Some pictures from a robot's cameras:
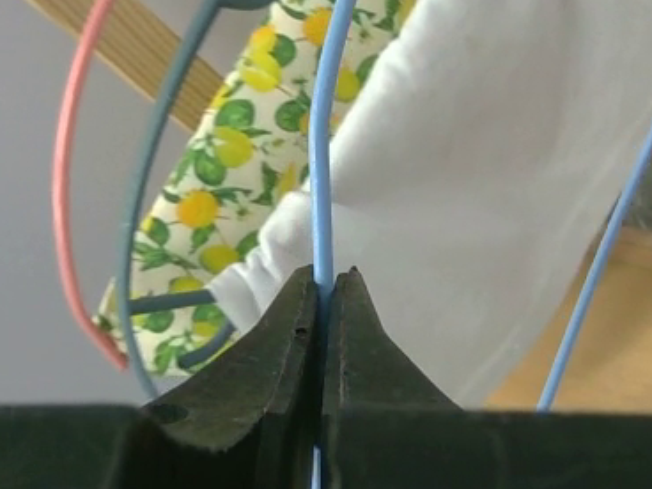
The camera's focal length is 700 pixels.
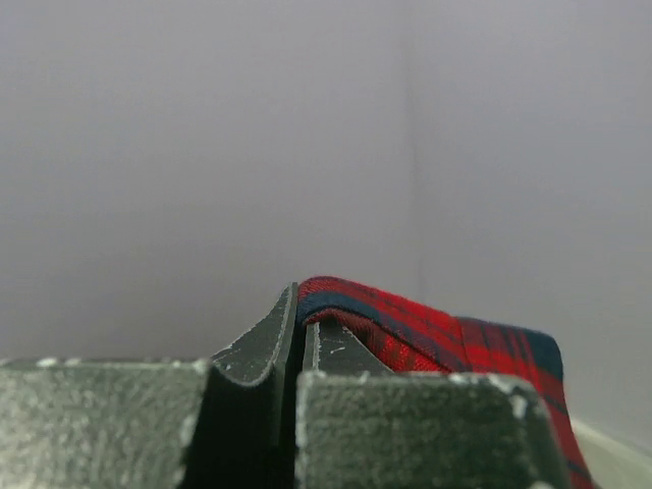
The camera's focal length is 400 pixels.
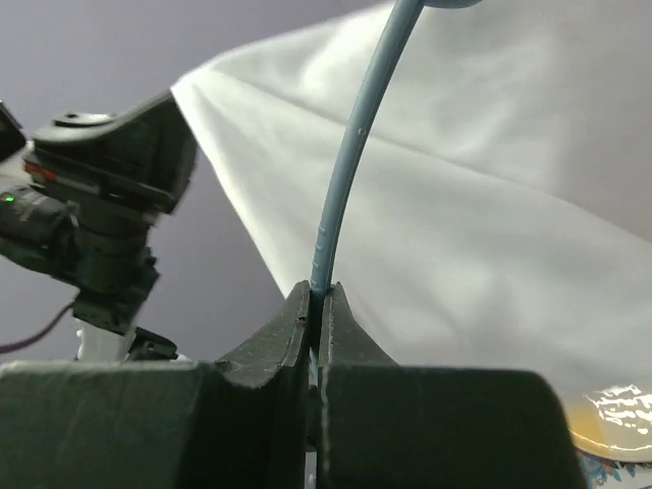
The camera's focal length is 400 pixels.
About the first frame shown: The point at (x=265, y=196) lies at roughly 410 millimeters from the camera.
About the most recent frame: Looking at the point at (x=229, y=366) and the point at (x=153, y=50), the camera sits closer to the point at (x=229, y=366).
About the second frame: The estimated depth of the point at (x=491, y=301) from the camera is 636 millimeters.
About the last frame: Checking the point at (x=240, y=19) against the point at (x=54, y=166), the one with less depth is the point at (x=54, y=166).
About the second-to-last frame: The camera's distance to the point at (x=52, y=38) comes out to 252 millimeters.
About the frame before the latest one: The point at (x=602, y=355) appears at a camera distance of 554 millimeters.
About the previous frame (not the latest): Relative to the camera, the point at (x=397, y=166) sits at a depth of 561 millimeters.
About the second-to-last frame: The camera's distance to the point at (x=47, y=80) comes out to 255 millimeters.
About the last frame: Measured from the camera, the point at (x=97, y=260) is 331 millimeters away.
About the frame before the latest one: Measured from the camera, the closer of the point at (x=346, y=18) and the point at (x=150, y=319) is the point at (x=150, y=319).
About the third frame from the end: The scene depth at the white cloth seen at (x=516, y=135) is 370 millimeters.
